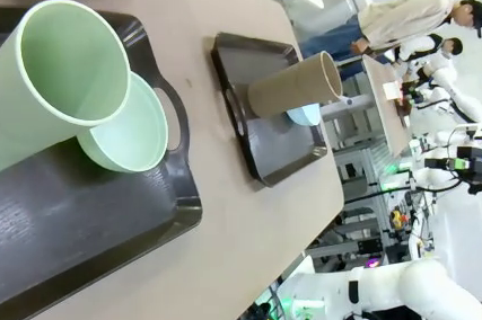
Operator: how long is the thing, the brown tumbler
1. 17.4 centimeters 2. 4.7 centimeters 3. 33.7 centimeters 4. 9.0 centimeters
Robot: 1
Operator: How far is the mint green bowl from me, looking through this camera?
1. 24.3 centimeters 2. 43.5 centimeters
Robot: 2
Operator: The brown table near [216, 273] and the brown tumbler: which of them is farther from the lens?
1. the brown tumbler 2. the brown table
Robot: 1
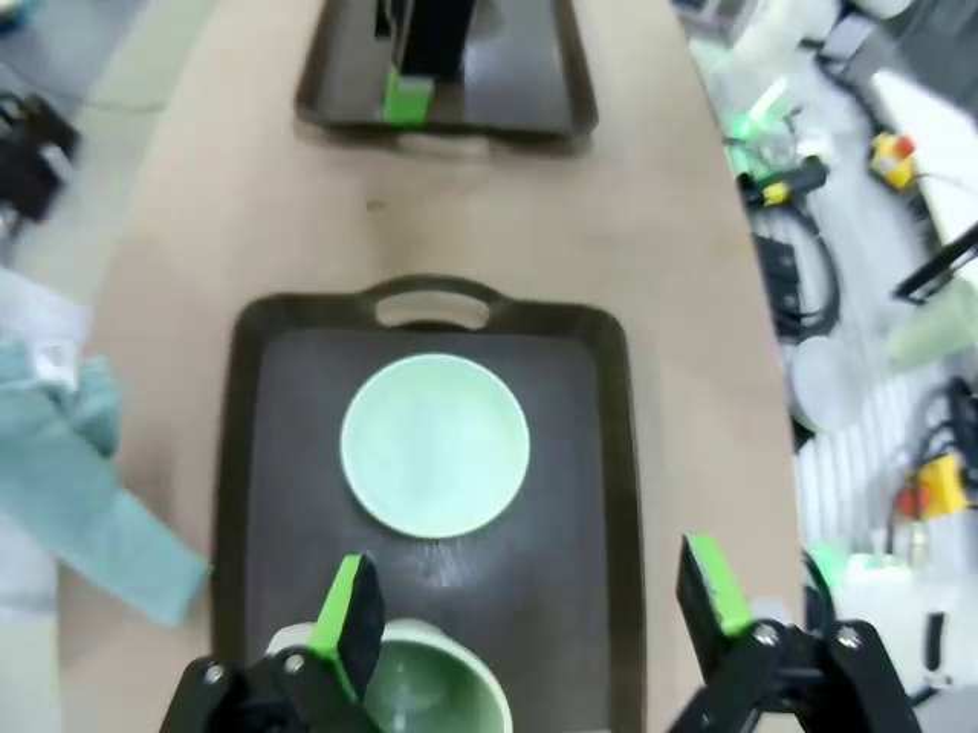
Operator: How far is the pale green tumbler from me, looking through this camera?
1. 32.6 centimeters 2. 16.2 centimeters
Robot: 1
